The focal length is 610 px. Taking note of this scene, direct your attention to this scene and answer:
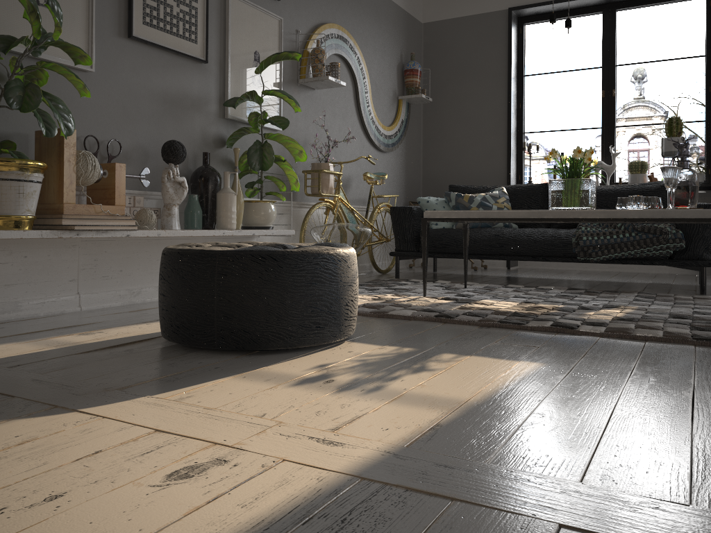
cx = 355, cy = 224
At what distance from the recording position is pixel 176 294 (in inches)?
80.0

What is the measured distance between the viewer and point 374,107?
5677mm

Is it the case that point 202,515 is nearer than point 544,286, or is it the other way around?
point 202,515

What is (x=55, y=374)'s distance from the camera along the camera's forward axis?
1692mm

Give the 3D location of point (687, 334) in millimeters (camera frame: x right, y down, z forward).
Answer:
(1242, 411, 2302)

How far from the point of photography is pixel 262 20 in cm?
418

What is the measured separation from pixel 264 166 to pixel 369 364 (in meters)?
2.12

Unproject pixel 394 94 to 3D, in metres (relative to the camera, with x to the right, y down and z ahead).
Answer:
(0.38, -1.28, 6.04)

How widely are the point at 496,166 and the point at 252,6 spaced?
3.14m

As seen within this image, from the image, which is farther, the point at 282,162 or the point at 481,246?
the point at 481,246

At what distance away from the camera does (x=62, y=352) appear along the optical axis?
1.99 meters

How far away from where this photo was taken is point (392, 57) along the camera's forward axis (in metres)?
6.00

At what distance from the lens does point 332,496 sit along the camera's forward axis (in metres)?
0.94

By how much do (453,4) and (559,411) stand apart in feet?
19.1

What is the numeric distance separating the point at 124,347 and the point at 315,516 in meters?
1.42

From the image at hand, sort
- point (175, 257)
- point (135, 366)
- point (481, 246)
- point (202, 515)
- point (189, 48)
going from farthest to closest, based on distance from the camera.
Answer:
point (481, 246) > point (189, 48) > point (175, 257) > point (135, 366) > point (202, 515)

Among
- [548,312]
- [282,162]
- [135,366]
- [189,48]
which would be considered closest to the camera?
[135,366]

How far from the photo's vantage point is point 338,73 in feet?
15.2

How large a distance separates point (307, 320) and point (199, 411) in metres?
0.68

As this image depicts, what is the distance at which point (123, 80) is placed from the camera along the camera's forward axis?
10.5 feet

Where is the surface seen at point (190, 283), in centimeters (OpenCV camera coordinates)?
(-54, 19, 199)

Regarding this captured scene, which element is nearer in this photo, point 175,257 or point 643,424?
point 643,424

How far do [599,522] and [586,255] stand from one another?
138 inches
